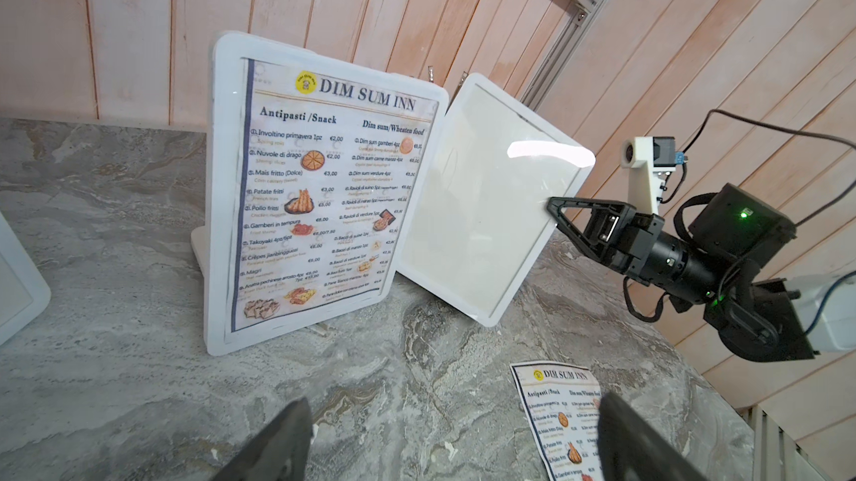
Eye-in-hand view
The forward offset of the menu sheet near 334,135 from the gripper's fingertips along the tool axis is 16.9 cm.
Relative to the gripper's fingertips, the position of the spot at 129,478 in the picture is lower.
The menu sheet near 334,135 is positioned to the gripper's left.
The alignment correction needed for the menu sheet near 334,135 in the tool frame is 8.3 cm left and 3.3 cm up.
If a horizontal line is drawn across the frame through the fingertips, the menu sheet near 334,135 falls above it.
